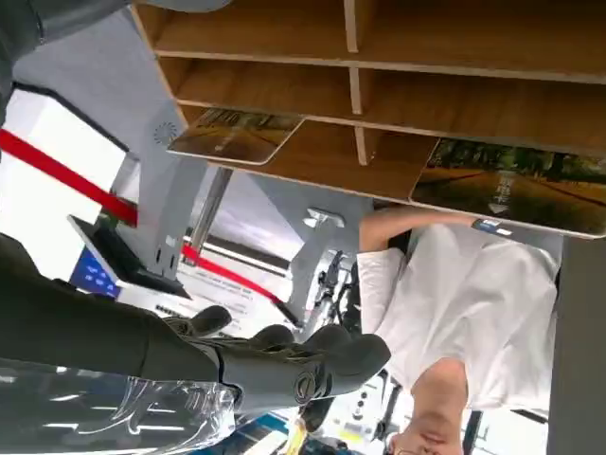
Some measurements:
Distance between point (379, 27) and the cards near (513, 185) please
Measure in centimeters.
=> As the crow flies, point (379, 27) to the cards near (513, 185) is 7.4 cm.
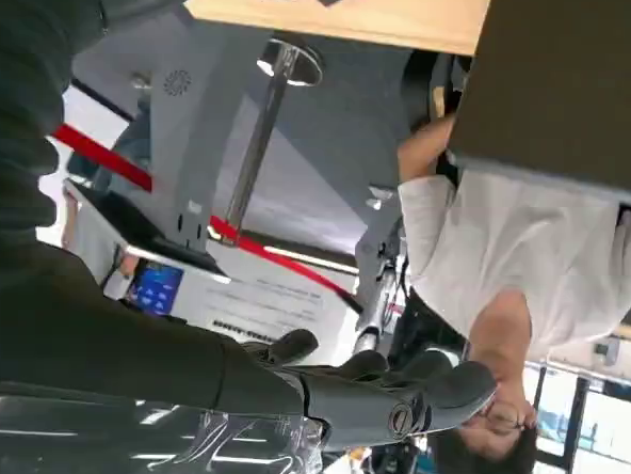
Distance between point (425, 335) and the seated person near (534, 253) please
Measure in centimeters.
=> As the crow flies, point (425, 335) to the seated person near (534, 253) is 111.8 cm.
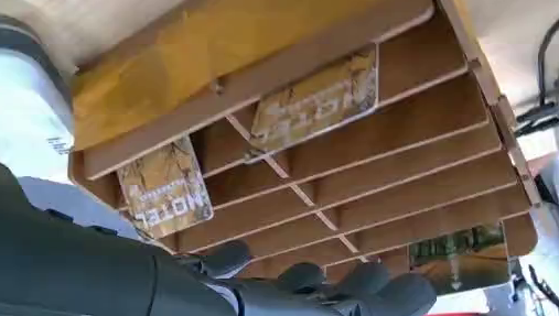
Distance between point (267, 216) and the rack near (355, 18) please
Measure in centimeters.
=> As the crow flies, point (267, 216) to the rack near (355, 18) is 12.8 cm.
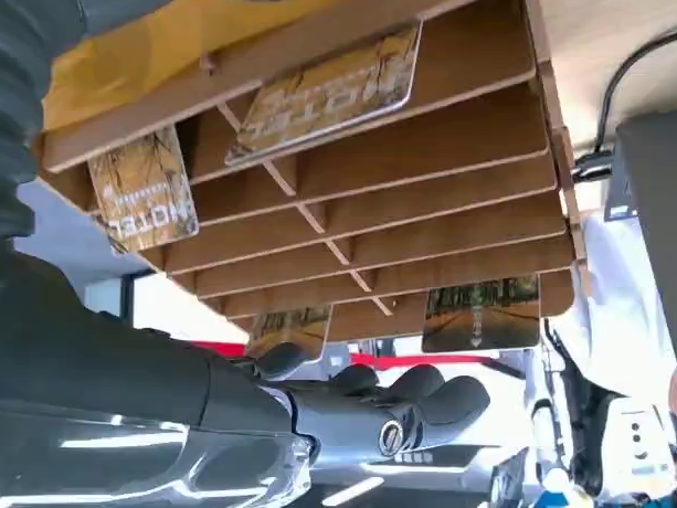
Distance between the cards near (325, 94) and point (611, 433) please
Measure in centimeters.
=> As the crow flies, the cards near (325, 94) to point (611, 433) is 202.9 cm.
